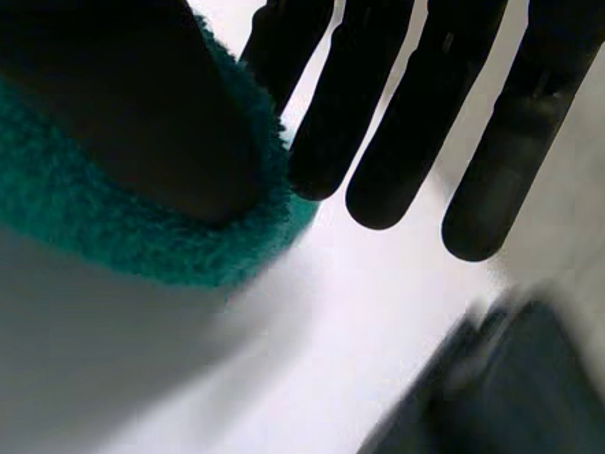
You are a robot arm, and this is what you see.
[INFO] depth to pixel (60, 399) (centimeters): 15.2
[INFO] estimated 3D distance, pixel (466, 136) to pixel (60, 399) (centimeters): 55.5
[INFO] real distance pixel (604, 229) to pixel (259, 383) (centimeters): 50.4
[INFO] nearer the camera, pixel (312, 300) or pixel (466, 136): pixel (312, 300)
[INFO] pixel (604, 229) distance from viewpoint (centimeters): 57.8
[INFO] sensor-to-pixel (259, 383) distance (centimeters): 21.5
[INFO] distant one of pixel (73, 409), pixel (426, 443): pixel (426, 443)
[INFO] 3D dist pixel (312, 300) to pixel (426, 443) (centimeters): 8.8
